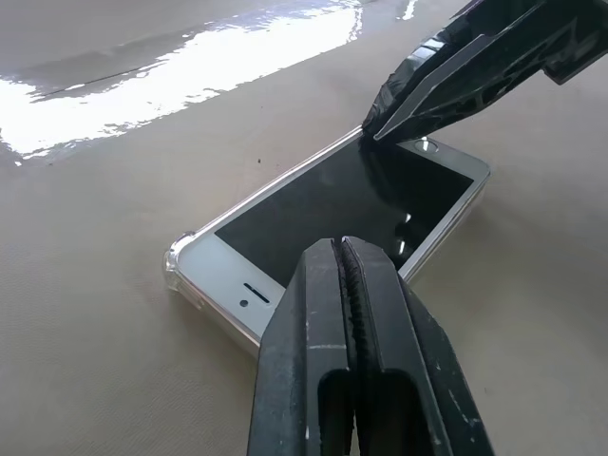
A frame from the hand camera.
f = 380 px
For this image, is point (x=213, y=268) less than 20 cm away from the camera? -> yes
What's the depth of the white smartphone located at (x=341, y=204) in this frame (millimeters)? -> 137 mm or so.
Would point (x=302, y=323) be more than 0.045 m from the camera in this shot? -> yes
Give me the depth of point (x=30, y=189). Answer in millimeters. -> About 131 mm.
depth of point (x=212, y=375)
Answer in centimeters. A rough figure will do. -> I'd estimate 10 cm.
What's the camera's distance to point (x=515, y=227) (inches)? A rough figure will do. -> The camera is 6 in from point (x=515, y=227).
